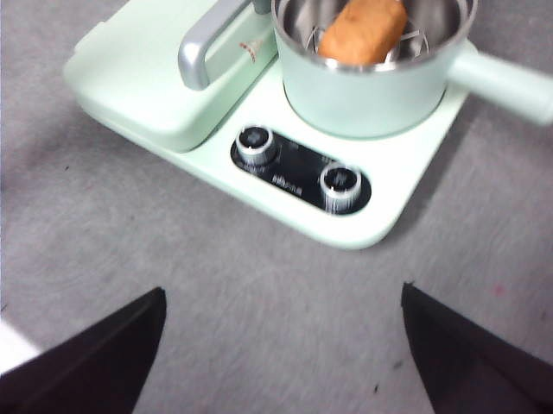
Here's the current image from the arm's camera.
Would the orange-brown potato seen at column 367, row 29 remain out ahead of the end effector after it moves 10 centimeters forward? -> Yes
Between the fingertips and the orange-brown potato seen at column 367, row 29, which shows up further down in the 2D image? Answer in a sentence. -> In the 2D image, the fingertips appear further down.
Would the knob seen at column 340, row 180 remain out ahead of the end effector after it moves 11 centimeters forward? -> Yes
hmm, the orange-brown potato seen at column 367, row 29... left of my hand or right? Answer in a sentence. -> In this image, the orange-brown potato seen at column 367, row 29 sits on the gripper's right.
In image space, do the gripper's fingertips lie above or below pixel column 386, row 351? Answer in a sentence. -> In the frame, the gripper's fingertips are above pixel column 386, row 351.
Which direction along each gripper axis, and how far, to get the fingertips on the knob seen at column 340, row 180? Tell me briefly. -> It's 4.6 centimeters right, 2.3 centimeters down and 19.6 centimeters forward.
